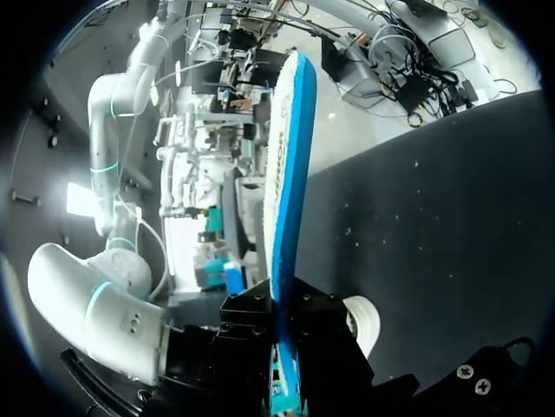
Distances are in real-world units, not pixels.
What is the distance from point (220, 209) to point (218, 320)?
1.705 meters

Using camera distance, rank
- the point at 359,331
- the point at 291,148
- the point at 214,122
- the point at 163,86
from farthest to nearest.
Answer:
the point at 163,86 → the point at 214,122 → the point at 359,331 → the point at 291,148

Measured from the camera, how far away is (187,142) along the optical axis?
1.508m

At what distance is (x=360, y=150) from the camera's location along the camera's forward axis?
3.377ft

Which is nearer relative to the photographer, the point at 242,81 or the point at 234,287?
the point at 234,287

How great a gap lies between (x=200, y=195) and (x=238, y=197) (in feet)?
11.935

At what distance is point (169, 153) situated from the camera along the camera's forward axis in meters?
1.179

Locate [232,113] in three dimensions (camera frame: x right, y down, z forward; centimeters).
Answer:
(-58.5, -117.8, 187.6)

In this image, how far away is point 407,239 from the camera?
6.60 inches

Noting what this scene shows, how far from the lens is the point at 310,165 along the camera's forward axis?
5.423ft

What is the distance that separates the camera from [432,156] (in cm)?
13.0

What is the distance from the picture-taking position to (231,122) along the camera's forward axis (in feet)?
6.318

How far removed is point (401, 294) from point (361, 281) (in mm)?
72

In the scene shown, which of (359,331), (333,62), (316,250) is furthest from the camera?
(333,62)

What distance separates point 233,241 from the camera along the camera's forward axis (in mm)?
1473

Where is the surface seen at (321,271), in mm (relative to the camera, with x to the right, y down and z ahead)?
(73, 109, 328)

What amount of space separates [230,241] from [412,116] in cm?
173.1

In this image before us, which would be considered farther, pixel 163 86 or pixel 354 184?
pixel 163 86

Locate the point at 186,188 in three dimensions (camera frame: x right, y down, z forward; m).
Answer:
(-1.426, -0.376, 2.428)

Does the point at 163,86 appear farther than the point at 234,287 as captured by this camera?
Yes

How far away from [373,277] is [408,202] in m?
0.110

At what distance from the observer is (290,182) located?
0.072 m

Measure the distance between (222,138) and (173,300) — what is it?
127.49 inches
